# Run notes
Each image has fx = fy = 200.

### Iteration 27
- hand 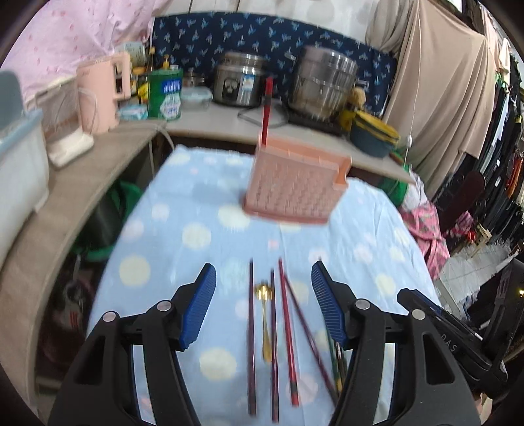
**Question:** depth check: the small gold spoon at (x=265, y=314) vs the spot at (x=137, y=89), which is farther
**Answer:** the spot at (x=137, y=89)

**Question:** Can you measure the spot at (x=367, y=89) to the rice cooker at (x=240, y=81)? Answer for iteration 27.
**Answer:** 0.741 meters


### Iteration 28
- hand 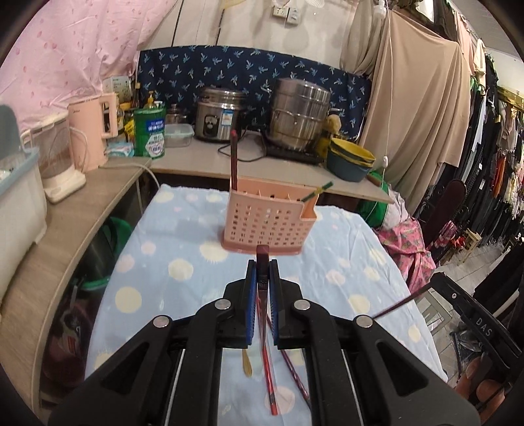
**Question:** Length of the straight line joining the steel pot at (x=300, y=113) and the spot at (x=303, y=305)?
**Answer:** 0.840 meters

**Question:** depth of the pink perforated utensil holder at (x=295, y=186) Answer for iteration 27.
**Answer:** 0.342 meters

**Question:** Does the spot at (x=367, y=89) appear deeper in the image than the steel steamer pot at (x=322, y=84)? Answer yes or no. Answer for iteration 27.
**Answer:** yes

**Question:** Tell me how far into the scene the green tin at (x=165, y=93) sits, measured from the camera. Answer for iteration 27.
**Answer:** 0.521 meters

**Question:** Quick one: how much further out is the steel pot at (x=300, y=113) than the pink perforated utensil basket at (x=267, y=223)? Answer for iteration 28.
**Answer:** 0.378 meters

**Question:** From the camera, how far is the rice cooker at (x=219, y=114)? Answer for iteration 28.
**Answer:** 0.811 meters

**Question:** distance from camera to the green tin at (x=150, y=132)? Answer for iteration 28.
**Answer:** 0.589 meters

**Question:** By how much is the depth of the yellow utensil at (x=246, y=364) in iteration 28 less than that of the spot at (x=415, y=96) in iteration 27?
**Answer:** 0.526 meters

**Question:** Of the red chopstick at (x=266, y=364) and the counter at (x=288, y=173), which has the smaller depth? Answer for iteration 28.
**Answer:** the red chopstick

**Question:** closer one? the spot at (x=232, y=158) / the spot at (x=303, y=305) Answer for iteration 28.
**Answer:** the spot at (x=303, y=305)

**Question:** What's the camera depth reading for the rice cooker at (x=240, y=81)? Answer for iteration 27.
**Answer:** 0.718 meters

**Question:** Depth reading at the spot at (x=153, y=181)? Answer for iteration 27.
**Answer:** 0.403 meters

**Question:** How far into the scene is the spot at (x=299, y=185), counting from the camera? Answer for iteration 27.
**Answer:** 0.338 meters

